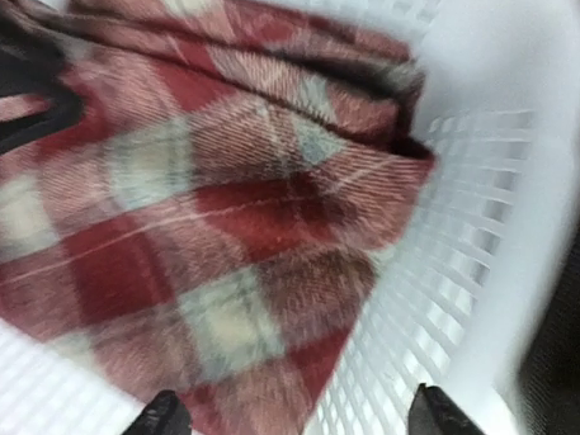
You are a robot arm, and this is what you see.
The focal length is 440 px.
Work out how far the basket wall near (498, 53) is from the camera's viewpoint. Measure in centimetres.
13.2 centimetres
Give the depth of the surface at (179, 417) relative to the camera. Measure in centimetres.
9.5 centimetres
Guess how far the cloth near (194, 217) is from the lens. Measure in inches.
7.4 inches
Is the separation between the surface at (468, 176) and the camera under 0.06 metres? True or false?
False
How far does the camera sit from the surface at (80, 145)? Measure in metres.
0.201 metres
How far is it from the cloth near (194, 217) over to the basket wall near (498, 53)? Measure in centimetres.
13.9 centimetres
